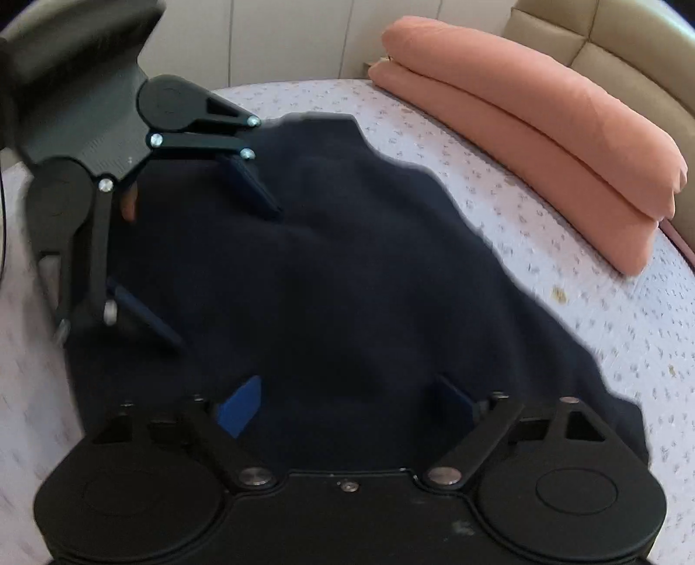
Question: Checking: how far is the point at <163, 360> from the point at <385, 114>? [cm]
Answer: ~47 cm

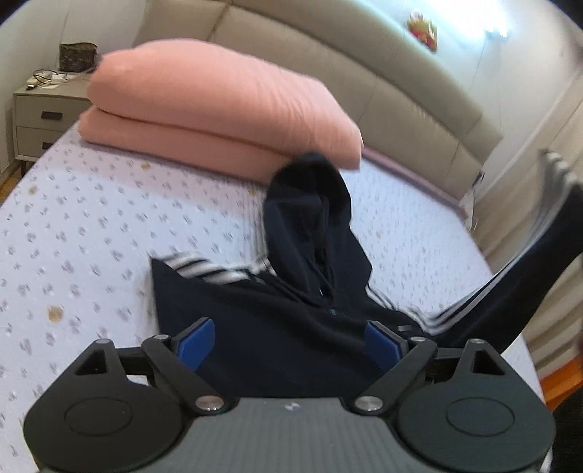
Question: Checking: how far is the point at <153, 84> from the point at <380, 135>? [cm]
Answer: ~99 cm

